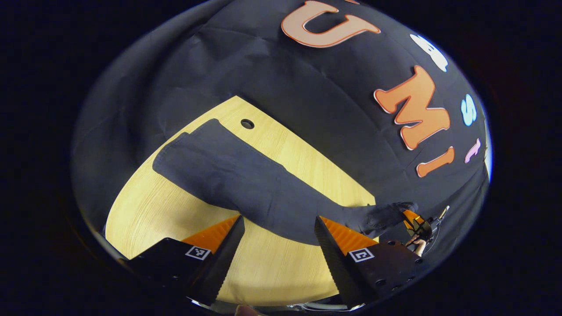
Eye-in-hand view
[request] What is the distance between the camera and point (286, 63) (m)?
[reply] 0.428
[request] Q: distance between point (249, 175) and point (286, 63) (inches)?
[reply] 19.4
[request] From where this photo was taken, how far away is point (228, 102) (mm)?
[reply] 534
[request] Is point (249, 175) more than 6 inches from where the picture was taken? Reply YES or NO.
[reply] YES
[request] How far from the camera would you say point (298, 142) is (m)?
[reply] 0.652
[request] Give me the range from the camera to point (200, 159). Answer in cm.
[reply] 31.2
